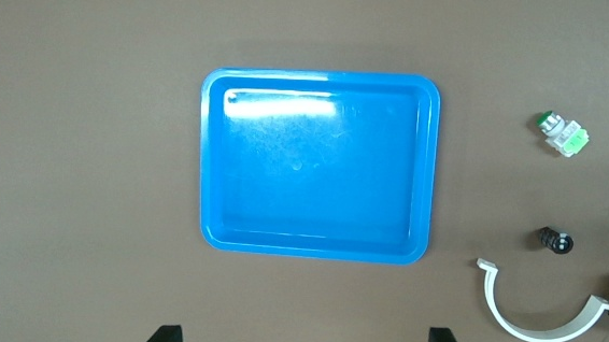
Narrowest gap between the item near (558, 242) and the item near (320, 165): 6.1 inches
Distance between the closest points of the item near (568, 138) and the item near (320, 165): 5.3 inches
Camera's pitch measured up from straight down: 11 deg
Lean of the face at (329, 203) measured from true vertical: 89 deg
